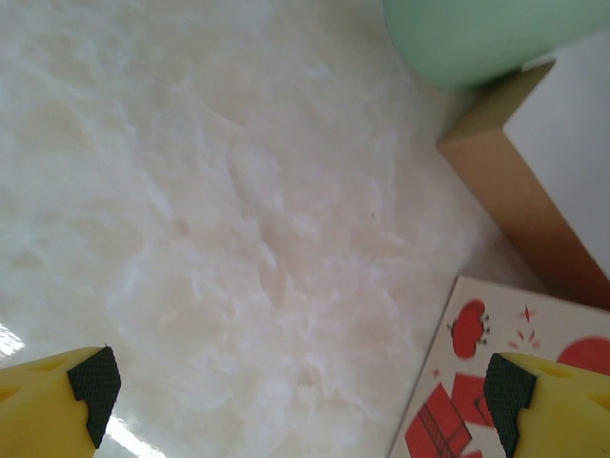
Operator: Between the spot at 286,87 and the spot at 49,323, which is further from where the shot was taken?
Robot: spot at 286,87
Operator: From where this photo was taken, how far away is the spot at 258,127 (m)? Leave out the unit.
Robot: 0.222
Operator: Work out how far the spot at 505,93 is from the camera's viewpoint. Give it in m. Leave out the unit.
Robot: 0.232
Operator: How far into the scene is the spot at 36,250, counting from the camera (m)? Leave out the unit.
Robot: 0.193
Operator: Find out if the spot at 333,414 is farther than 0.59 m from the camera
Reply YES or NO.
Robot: NO
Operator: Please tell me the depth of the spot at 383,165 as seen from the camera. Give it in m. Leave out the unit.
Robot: 0.246
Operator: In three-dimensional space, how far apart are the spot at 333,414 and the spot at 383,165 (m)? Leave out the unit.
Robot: 0.166
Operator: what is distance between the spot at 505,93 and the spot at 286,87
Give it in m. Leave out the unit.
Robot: 0.137
